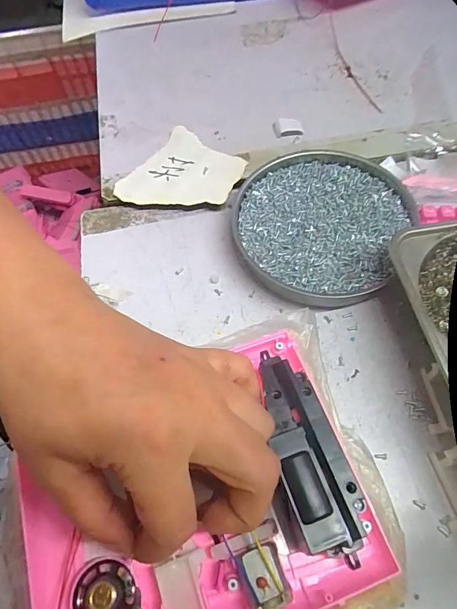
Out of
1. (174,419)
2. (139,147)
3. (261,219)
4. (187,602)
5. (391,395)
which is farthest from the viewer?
(139,147)

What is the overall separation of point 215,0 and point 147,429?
21.23 inches

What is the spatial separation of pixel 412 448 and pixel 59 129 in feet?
3.978

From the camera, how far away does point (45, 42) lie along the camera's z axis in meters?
0.939

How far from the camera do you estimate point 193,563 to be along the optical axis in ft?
0.630

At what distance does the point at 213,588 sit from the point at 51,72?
1.162m

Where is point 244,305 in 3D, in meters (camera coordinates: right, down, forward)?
(0.012, 0.001, 0.299)

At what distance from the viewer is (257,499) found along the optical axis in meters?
0.166

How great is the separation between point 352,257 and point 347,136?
0.140 metres

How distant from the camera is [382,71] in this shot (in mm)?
412

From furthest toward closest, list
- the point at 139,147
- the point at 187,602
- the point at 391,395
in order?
the point at 139,147 > the point at 391,395 > the point at 187,602

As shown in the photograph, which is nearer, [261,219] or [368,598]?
[368,598]

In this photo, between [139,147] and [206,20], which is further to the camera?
[206,20]

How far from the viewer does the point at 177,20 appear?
1.557 ft

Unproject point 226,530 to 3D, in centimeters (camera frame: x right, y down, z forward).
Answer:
(-0.1, 10.1, 17.9)

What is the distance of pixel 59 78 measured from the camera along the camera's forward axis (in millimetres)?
1018

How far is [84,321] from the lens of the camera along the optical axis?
168 mm

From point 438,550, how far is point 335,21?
0.516m

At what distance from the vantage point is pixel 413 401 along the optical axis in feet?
0.853

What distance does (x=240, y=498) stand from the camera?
16.8cm

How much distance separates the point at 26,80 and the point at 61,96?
8.6cm

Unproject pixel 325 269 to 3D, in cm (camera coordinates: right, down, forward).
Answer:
(7.3, -2.6, 29.9)

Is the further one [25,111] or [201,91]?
[25,111]
